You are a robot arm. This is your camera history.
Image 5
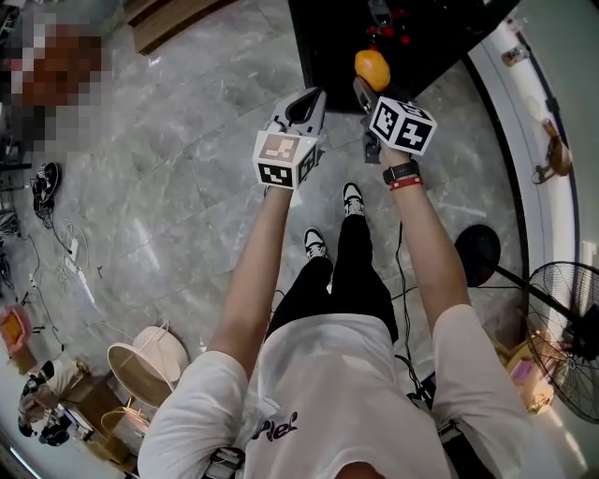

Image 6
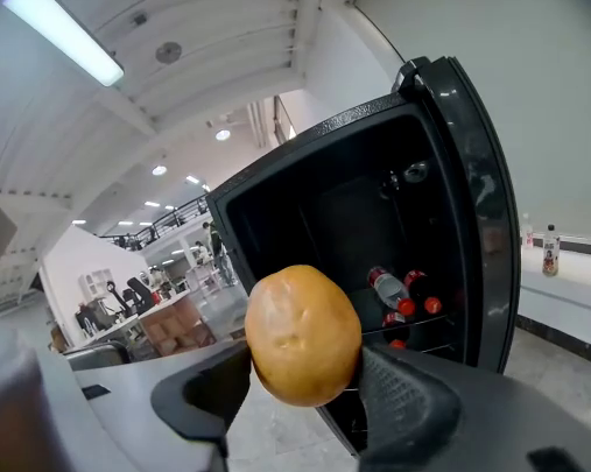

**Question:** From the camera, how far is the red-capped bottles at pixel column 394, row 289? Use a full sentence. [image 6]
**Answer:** The red-capped bottles at pixel column 394, row 289 sit 15.2in from the camera.

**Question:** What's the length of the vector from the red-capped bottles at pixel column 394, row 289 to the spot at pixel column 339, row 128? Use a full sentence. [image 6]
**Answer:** distance from the red-capped bottles at pixel column 394, row 289 to the spot at pixel column 339, row 128 is roughly 14.7in

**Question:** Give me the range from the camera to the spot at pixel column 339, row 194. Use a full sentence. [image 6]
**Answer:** The spot at pixel column 339, row 194 sits 20.9in from the camera.

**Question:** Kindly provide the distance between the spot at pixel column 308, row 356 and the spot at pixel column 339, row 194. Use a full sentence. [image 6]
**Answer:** The spot at pixel column 308, row 356 and the spot at pixel column 339, row 194 sit about 20.1in from each other.

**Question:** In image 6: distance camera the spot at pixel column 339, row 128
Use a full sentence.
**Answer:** Relative to the camera, the spot at pixel column 339, row 128 sits at a depth of 8.6in.

